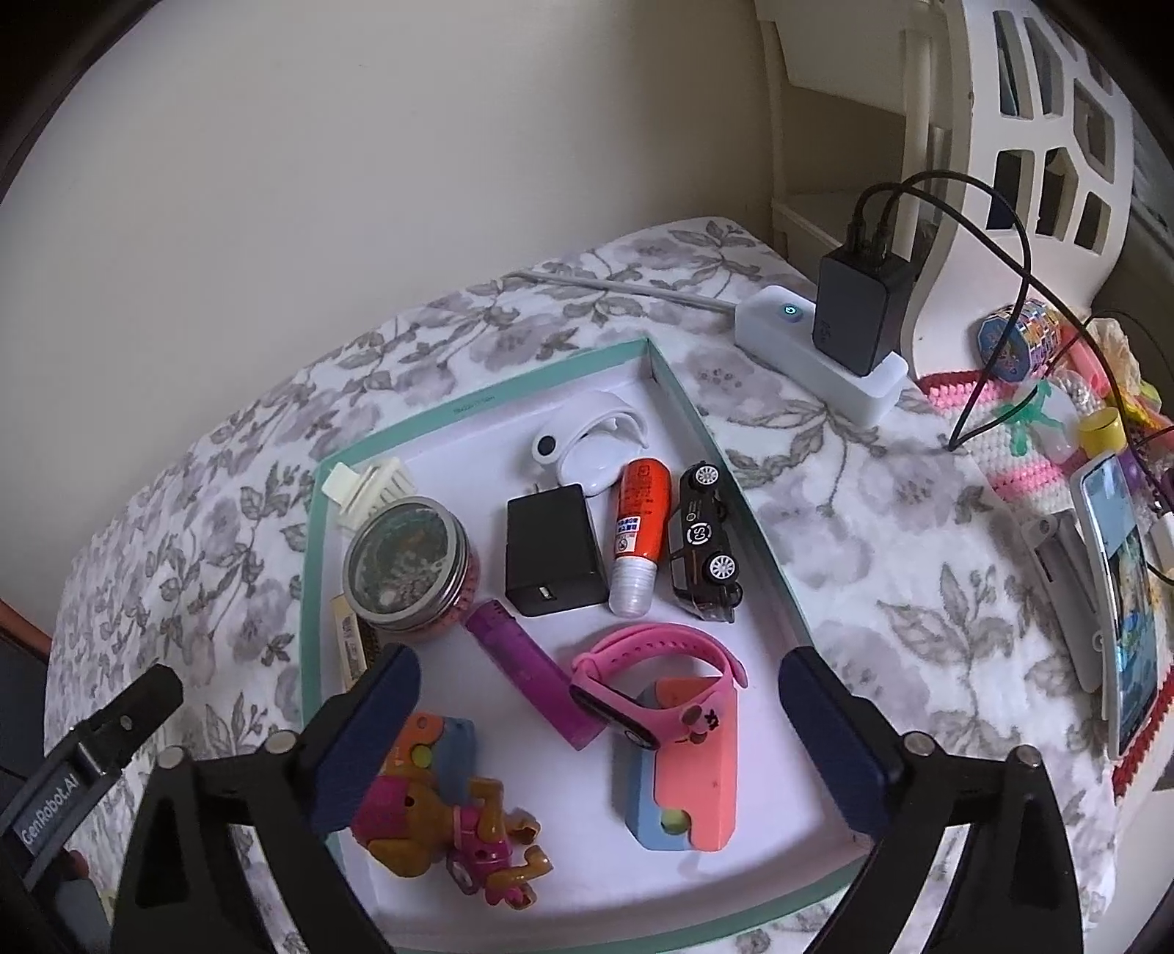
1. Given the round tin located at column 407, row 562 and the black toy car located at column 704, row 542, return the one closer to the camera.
Between the black toy car located at column 704, row 542 and the round tin located at column 407, row 562, the nearer to the camera turns out to be the black toy car.
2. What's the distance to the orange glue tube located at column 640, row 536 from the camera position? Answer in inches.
Seen from the camera, the orange glue tube located at column 640, row 536 lies at a depth of 7.8 inches.
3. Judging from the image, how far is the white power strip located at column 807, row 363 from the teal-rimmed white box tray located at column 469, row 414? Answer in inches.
Measured in 3D, the distance from the white power strip located at column 807, row 363 to the teal-rimmed white box tray located at column 469, row 414 is 8.3 inches.
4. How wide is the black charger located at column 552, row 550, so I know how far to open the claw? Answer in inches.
The black charger located at column 552, row 550 is approximately 1.6 inches in width.
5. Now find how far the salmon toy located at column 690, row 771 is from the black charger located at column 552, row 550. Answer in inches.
From the black charger located at column 552, row 550 to the salmon toy located at column 690, row 771 it is 4.2 inches.
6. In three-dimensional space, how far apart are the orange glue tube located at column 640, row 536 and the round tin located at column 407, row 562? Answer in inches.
The distance of the orange glue tube located at column 640, row 536 from the round tin located at column 407, row 562 is about 4.5 inches.
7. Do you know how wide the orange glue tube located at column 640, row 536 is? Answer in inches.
The physical width of the orange glue tube located at column 640, row 536 comes out to 0.9 inches.
